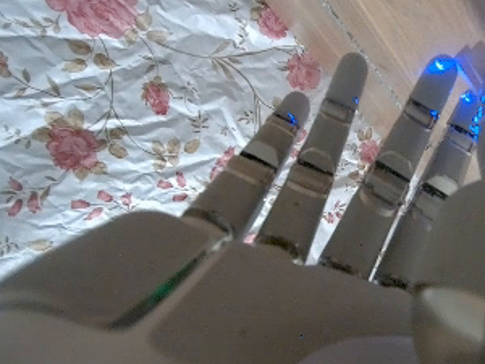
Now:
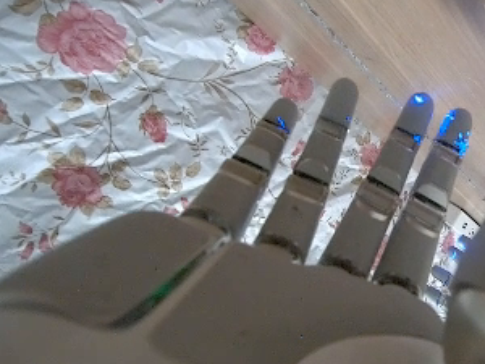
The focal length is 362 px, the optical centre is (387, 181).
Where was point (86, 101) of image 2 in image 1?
[90, 63]
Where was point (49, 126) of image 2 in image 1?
[49, 85]
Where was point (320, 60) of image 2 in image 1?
[331, 53]
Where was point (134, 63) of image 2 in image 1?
[143, 32]
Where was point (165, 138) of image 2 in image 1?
[167, 111]
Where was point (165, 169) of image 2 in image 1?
[164, 142]
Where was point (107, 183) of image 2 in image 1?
[103, 149]
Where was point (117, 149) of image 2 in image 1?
[116, 116]
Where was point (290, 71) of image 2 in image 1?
[299, 59]
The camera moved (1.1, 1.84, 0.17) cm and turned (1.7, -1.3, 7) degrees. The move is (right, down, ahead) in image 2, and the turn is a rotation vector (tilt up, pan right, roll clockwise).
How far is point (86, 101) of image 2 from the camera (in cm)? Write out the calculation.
In image 1: (90, 63)
Lens distortion: small, but non-square pixels can throw off triangulation
Depth by eye ≈ 46.3 cm
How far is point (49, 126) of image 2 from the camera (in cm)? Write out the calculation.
In image 1: (49, 85)
Lens distortion: small, but non-square pixels can throw off triangulation
Depth by eye ≈ 45.1 cm
